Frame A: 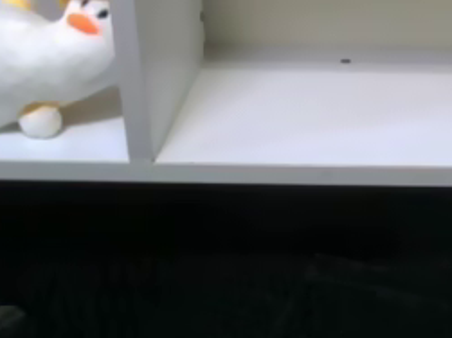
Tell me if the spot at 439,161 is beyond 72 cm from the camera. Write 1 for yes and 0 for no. 0
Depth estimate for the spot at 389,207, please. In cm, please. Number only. 40.3
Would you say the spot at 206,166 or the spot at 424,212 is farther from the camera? spot at 424,212
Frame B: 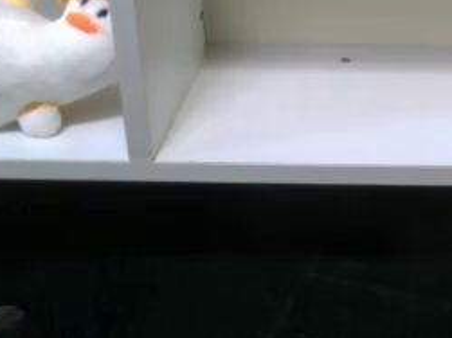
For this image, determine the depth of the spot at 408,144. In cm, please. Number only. 33.1
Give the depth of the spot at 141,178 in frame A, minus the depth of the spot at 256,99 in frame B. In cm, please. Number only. -5.2
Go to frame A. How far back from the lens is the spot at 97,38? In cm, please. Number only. 35.5
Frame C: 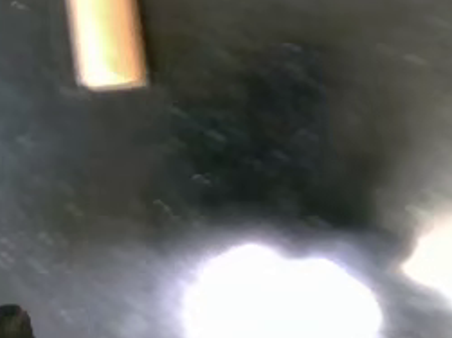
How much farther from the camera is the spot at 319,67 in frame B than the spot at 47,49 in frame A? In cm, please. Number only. 8.2
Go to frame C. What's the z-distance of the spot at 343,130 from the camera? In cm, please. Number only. 17.0
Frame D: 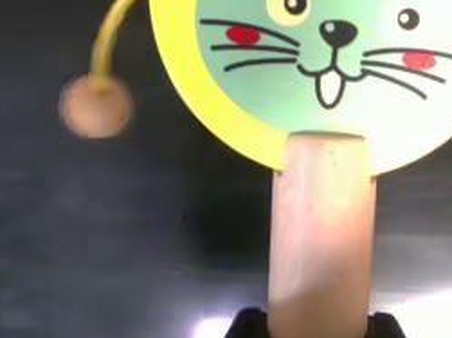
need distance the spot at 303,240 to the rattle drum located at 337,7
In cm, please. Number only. 3.5
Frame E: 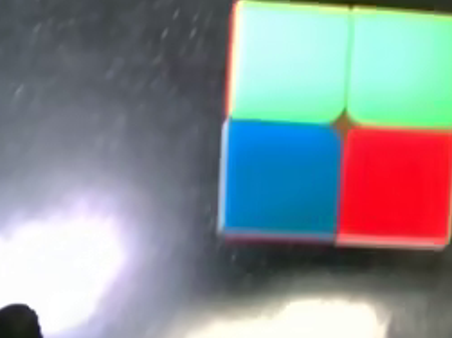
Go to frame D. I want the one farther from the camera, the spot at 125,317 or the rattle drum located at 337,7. spot at 125,317
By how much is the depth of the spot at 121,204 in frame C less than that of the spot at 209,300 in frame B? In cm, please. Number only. 16.7
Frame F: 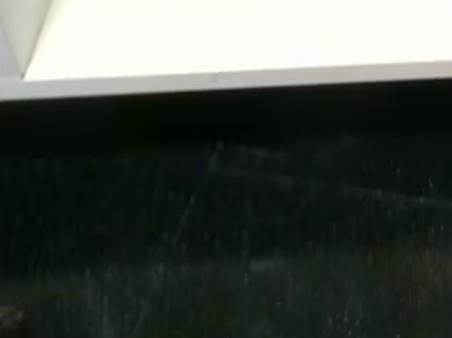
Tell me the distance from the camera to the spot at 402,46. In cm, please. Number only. 30.6
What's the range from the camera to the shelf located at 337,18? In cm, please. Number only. 32.7
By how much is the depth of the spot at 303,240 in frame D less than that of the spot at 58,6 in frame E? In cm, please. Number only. 9.3
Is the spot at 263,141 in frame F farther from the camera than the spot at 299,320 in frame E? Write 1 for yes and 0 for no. 1
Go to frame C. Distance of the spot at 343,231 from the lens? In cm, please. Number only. 17.6
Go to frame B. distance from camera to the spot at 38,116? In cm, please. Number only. 36.9
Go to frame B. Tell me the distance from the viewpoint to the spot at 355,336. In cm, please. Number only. 31.7
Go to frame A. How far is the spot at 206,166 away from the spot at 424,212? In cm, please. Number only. 16.2
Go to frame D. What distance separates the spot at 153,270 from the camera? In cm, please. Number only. 19.8
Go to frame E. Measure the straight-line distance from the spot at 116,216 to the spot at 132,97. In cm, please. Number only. 3.6
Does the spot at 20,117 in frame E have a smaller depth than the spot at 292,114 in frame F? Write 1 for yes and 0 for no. 1
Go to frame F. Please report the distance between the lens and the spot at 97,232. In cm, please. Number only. 34.3
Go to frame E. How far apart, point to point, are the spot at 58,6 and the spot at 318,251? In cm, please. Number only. 10.5
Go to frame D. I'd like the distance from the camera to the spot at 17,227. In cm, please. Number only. 20.1
